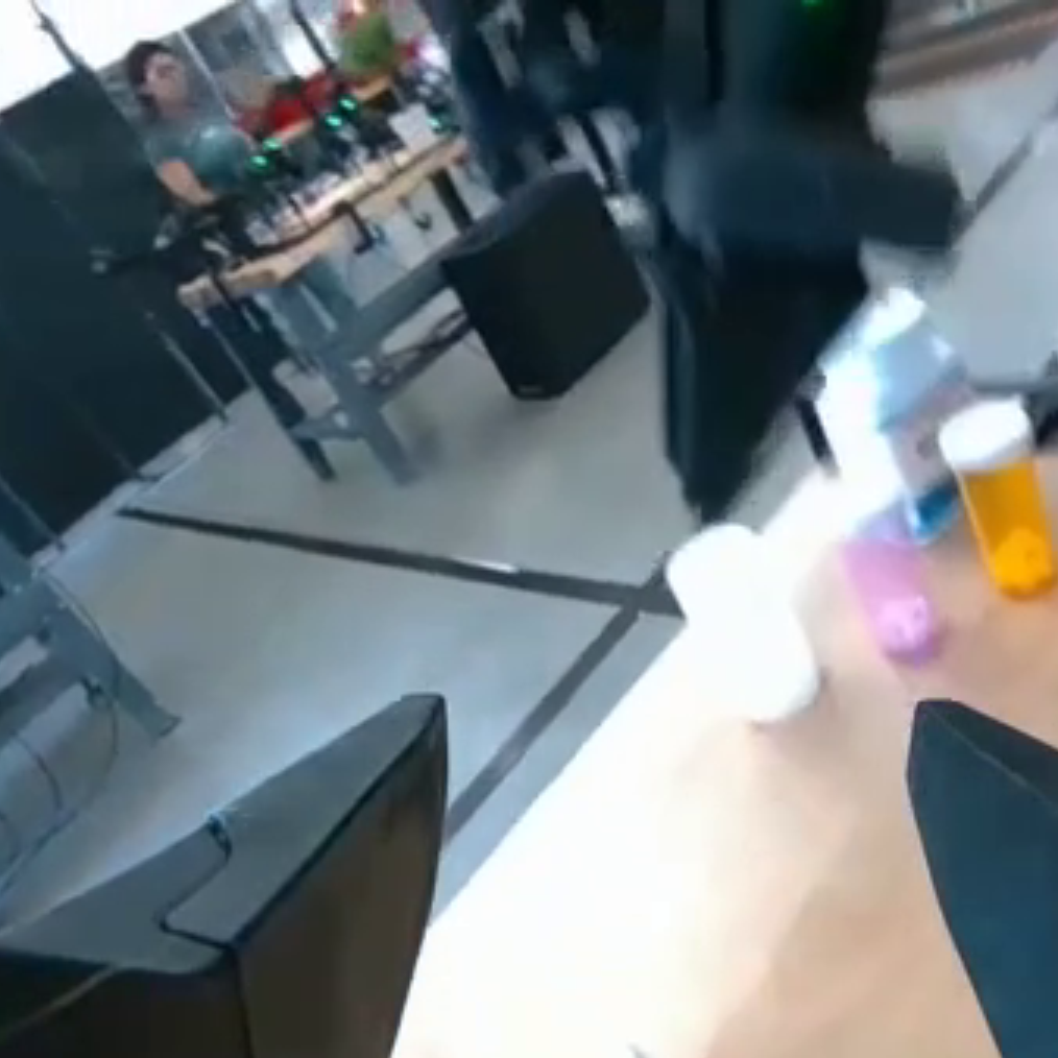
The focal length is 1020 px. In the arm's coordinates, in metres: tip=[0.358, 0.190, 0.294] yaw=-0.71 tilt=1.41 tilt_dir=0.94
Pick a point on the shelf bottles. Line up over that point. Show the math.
Shelf bottles: pixel (890, 596)
Where the gripper would land: below the picture
Error right in the picture ≈ 0.030 m
Error up in the picture ≈ 0.218 m
Picture right, in the arm's axes = (cos(yaw), sin(yaw)) = (cos(-0.71), sin(-0.71)) = (0.758, -0.652)
Picture up, in the arm's axes = (-sin(yaw), cos(yaw)) = (0.652, 0.758)
Move = error right × picture right + error up × picture up = 0.030 × (0.758, -0.652) + 0.218 × (0.652, 0.758) = (0.165, 0.146) m
New position = tip + move = (0.358, 0.190) + (0.165, 0.146) = (0.523, 0.336) m
Length of the move = √(0.165² + 0.146²) = 0.220 m
Lined up before moving (within 0.02 m)? 0.220 ≥ 0.02, so no
